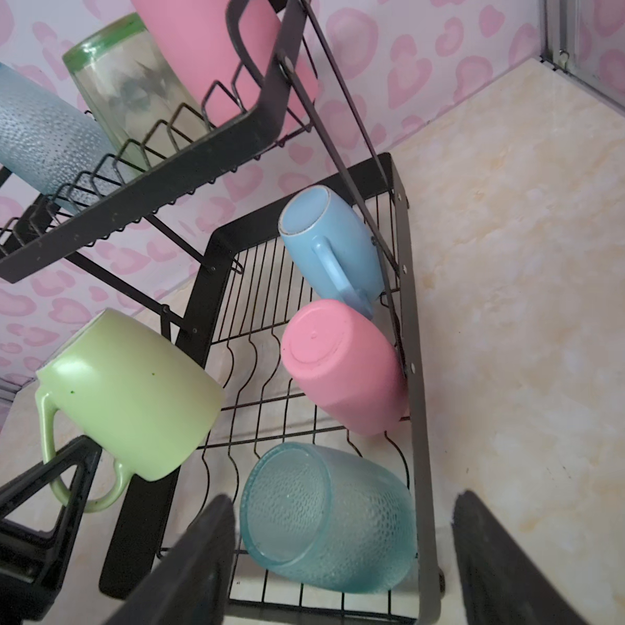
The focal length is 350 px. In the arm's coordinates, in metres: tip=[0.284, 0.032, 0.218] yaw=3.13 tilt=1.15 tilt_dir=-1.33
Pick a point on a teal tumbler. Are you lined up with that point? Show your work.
Teal tumbler: at (326, 506)
Where the gripper would land if lowered vertically: (485, 556)
Gap right in the image ≈ -0.047 m
Gap up in the image ≈ 0.014 m
Image right, in the arm's axes = (cos(yaw), sin(yaw)) = (cos(3.13), sin(3.13)) = (-1.000, 0.012)
Image up, in the arm's axes = (-sin(yaw), cos(yaw)) = (-0.012, -1.000)
Move = gap right × image right + gap up × image up = -0.047 × (-1.000, 0.012) + 0.014 × (-0.012, -1.000) = (0.047, -0.015) m
Target = tip + move = (0.284, 0.032) + (0.047, -0.015) = (0.331, 0.017) m
Length of the move = √(0.047² + (-0.015)²) = 0.049 m
Lined up (within 0.02 m)? 0.049 ≥ 0.02, so no
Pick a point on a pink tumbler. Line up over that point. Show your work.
Pink tumbler: at (340, 359)
Where the gripper would land if lowered vertically: (485, 556)
Gap right in the image ≈ -0.045 m
Gap up in the image ≈ 0.095 m
Image right, in the arm's axes = (cos(yaw), sin(yaw)) = (cos(3.13), sin(3.13)) = (-1.000, 0.012)
Image up, in the arm's axes = (-sin(yaw), cos(yaw)) = (-0.012, -1.000)
Move = gap right × image right + gap up × image up = -0.045 × (-1.000, 0.012) + 0.095 × (-0.012, -1.000) = (0.044, -0.096) m
Target = tip + move = (0.284, 0.032) + (0.044, -0.096) = (0.328, -0.064) m
Length of the move = √(0.044² + (-0.096)²) = 0.106 m
Already lined up (within 0.02 m)? 0.106 ≥ 0.02, so no
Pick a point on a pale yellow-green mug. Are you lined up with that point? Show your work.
Pale yellow-green mug: at (125, 383)
Where the gripper would land if lowered vertically: (485, 556)
Gap right in the image ≈ -0.174 m
Gap up in the image ≈ 0.084 m
Image right, in the arm's axes = (cos(yaw), sin(yaw)) = (cos(3.13), sin(3.13)) = (-1.000, 0.012)
Image up, in the arm's axes = (-sin(yaw), cos(yaw)) = (-0.012, -1.000)
Move = gap right × image right + gap up × image up = -0.174 × (-1.000, 0.012) + 0.084 × (-0.012, -1.000) = (0.173, -0.086) m
Target = tip + move = (0.284, 0.032) + (0.173, -0.086) = (0.457, -0.054) m
Length of the move = √(0.173² + (-0.086)²) = 0.193 m
Lined up (within 0.02 m)? 0.193 ≥ 0.02, so no
